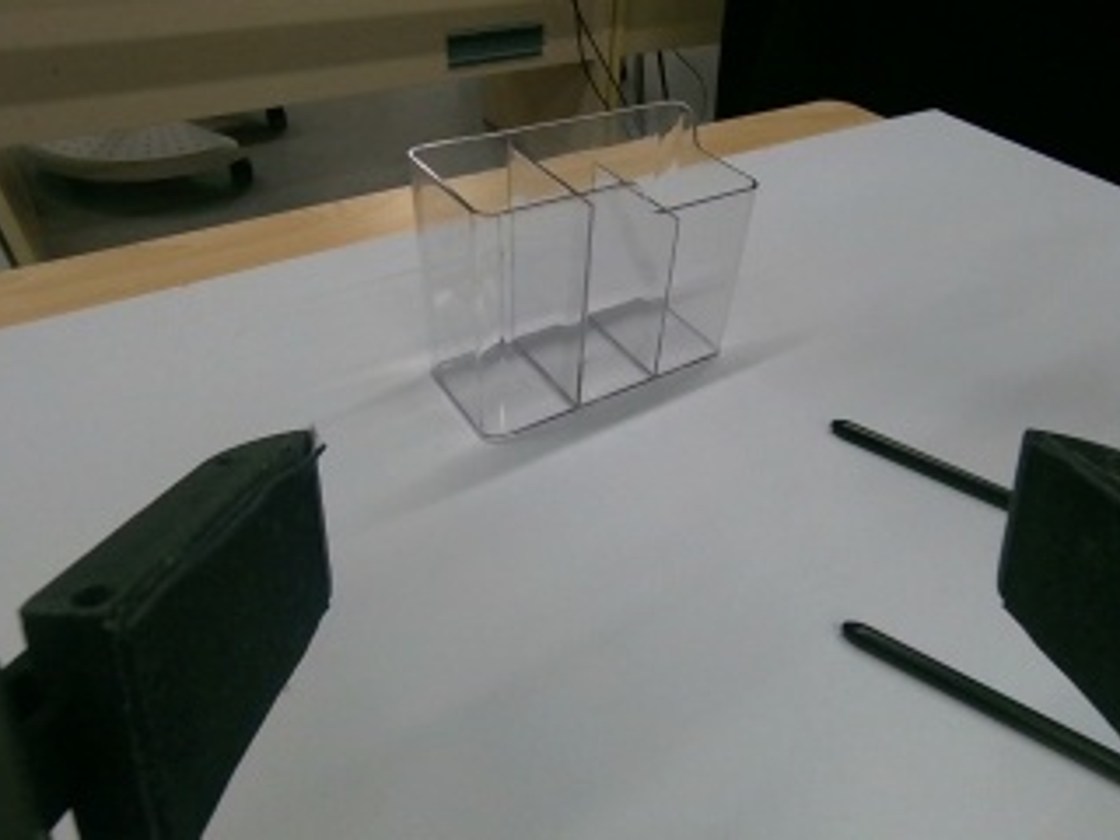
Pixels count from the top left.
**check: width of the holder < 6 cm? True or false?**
false

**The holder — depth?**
around 28.5 cm

